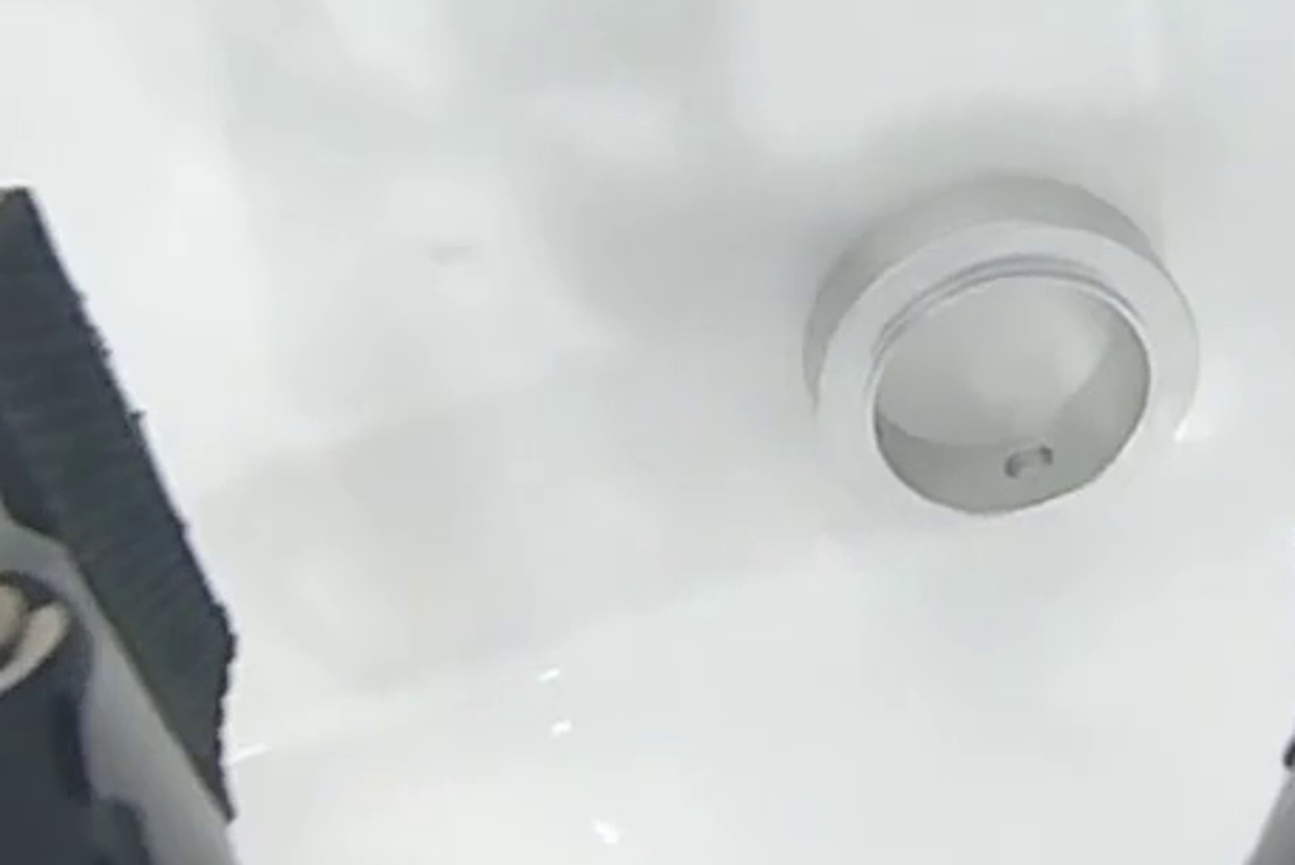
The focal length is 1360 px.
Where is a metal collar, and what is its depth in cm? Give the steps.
Location: (1001, 248)
Endpoints: (837, 445), (1154, 251)
Apparent size = √((1154 - 837)² + (445 - 251)²) = 372 px
Actual size ≈ 4.7 cm
Depth = focal length × actual size / apparent size = 1360 × 4.7 / 372 = 17.2 cm
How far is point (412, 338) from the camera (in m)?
0.180
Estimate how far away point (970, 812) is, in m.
0.233
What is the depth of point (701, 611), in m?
0.207
